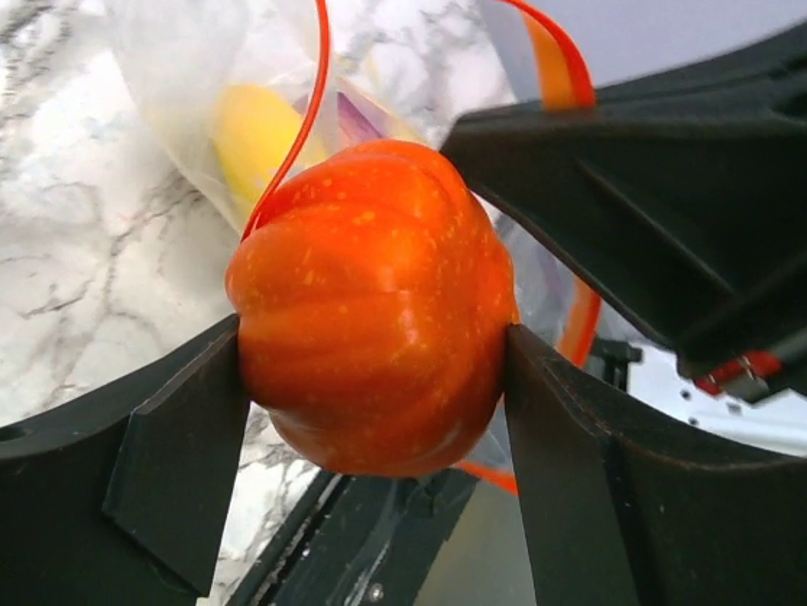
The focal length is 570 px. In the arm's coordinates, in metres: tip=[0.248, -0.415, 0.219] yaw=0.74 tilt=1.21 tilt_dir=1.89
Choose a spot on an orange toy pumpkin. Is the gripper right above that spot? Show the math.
Orange toy pumpkin: at (370, 281)
Where the gripper would land: (374, 337)
Offset right in the image ~ -0.028 m
Offset up in the image ~ 0.009 m
Image right, in the arm's axes = (cos(yaw), sin(yaw)) = (cos(0.74), sin(0.74)) = (0.738, 0.674)
Image up, in the arm's axes = (-sin(yaw), cos(yaw)) = (-0.674, 0.738)
Move = offset right * image right + offset up * image up = -0.028 * (0.738, 0.674) + 0.009 * (-0.674, 0.738) = (-0.027, -0.012) m
New position = tip + move = (0.248, -0.415) + (-0.027, -0.012) = (0.221, -0.427) m
Distance to move = sqrt((-0.027)**2 + (-0.012)**2) = 0.030 m
Lined up (within 0.02 m)? 0.030 >= 0.02, so no
